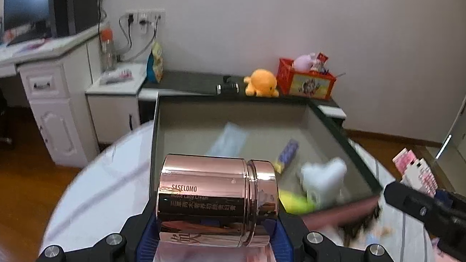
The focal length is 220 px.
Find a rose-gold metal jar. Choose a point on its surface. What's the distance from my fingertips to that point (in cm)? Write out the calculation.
Where the fingertips would meet: at (211, 196), depth: about 13.1 cm
Rose-gold metal jar: at (212, 201), depth: about 8.7 cm
Ahead = object depth - fingertip depth = 8.7 - 13.1 = -4.4 cm
Right of the fingertips: about 0.0 cm
Down from the fingertips: about -1.0 cm
Distance = sqrt(ahead^2 + right^2 + down^2) = sqrt((-4.4)^2 + 0.0^2 + (-1.0)^2) = 4.5 cm
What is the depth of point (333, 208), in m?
0.199
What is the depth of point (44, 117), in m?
0.923
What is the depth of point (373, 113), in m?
1.558
